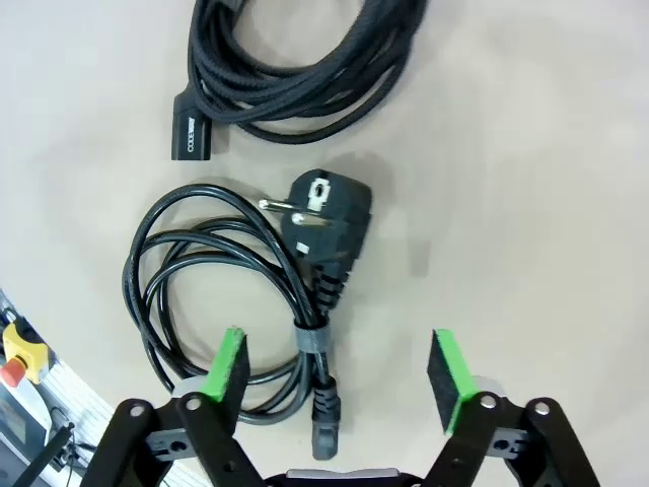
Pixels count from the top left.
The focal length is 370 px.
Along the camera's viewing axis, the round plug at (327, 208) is one hundred thirty-eight millimetres out.
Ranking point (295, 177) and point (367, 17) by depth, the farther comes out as point (295, 177).
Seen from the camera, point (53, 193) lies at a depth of one hundred ninety-two millimetres.
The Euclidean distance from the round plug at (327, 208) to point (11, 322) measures six hundred forty millimetres.
